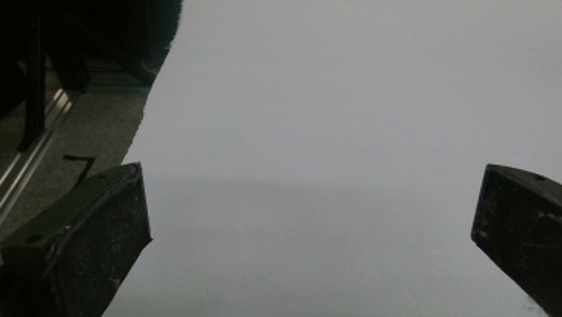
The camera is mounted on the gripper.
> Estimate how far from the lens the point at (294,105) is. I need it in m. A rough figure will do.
Estimated at 0.22 m.
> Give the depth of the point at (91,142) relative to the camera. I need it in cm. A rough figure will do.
It's roughly 125 cm from the lens.
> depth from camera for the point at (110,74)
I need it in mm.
Looks like 1404 mm.
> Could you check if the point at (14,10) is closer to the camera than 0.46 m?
No.
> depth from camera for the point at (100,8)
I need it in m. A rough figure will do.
Around 1.22 m.
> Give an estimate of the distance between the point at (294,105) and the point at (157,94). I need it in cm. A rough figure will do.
Best guess: 9 cm.
